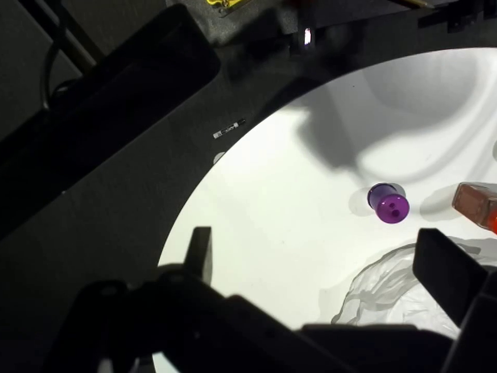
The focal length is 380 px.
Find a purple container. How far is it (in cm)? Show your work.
Pixel: (390, 205)
Edges: (376, 214), (399, 191)
Size in the image = sqrt((399 - 376)^2 + (214 - 191)^2) = 33 px
True size: about 4.4 cm
Distance from the camera = focal length * true size / size in the image = 380 * 4.4 / 33 = 50.7 cm
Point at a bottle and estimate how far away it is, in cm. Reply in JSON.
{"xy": [486, 207], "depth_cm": 51.9}
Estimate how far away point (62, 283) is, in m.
1.713
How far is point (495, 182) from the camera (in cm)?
56.7
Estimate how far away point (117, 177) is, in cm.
153.6
